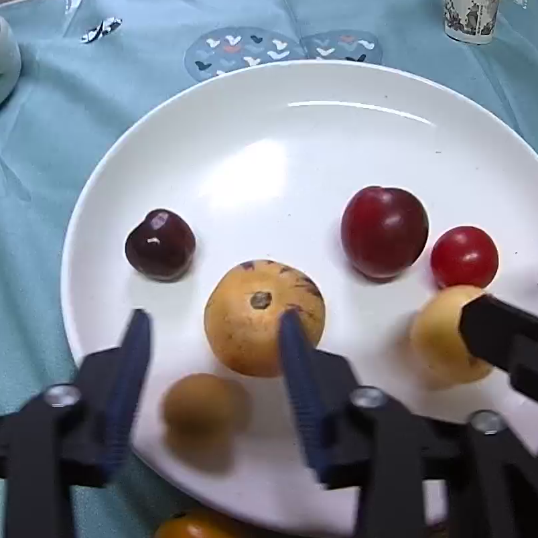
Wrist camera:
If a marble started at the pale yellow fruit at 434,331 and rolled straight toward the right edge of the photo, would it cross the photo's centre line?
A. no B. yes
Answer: A
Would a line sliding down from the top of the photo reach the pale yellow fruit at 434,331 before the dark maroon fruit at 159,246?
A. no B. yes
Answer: A
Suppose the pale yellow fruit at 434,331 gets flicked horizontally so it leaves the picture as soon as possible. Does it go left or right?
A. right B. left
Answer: A
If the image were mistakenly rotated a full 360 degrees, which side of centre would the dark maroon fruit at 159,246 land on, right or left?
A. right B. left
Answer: B
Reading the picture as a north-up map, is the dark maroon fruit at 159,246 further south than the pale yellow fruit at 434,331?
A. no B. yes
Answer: A
